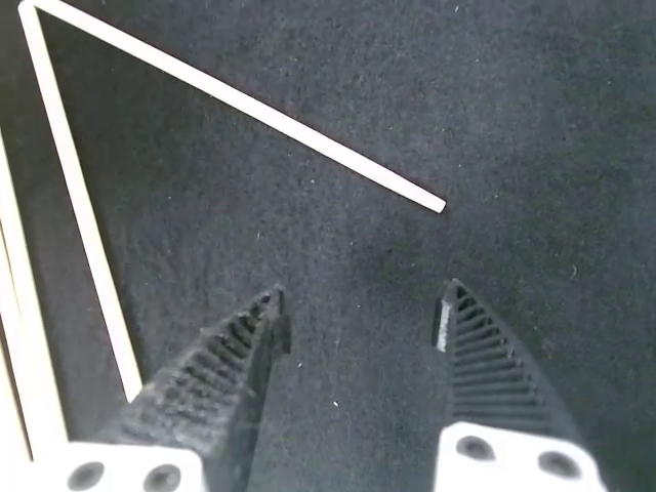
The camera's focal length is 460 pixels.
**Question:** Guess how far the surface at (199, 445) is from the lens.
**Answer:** about 81 mm

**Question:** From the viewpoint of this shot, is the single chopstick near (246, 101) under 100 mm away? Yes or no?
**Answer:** no

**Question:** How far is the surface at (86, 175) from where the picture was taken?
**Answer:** about 172 mm

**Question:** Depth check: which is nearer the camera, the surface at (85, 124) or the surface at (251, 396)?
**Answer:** the surface at (251, 396)

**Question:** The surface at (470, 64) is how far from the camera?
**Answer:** about 172 mm

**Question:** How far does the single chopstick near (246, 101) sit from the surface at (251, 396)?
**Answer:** about 111 mm

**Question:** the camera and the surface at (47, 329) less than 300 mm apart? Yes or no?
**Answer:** yes

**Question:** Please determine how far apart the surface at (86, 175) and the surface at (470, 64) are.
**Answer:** about 147 mm

